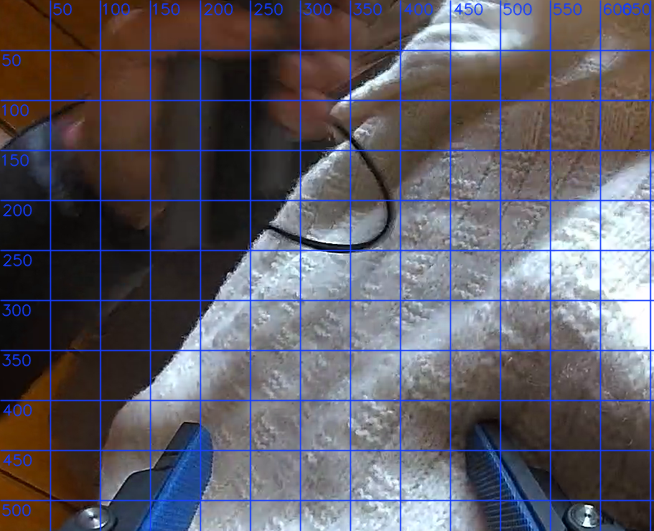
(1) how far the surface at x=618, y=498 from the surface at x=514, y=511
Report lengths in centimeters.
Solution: 2.6 centimeters
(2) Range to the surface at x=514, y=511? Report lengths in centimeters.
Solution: 7.5 centimeters
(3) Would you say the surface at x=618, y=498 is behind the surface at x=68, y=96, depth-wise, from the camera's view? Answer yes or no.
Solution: No
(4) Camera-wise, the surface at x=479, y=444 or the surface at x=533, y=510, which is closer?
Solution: The surface at x=533, y=510
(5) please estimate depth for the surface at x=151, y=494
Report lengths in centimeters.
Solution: 8.0 centimeters
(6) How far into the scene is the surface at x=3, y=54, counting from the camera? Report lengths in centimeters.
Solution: 88.1 centimeters
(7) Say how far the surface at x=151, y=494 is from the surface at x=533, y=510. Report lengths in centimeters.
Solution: 8.0 centimeters
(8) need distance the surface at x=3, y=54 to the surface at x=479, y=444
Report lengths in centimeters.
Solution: 139.0 centimeters
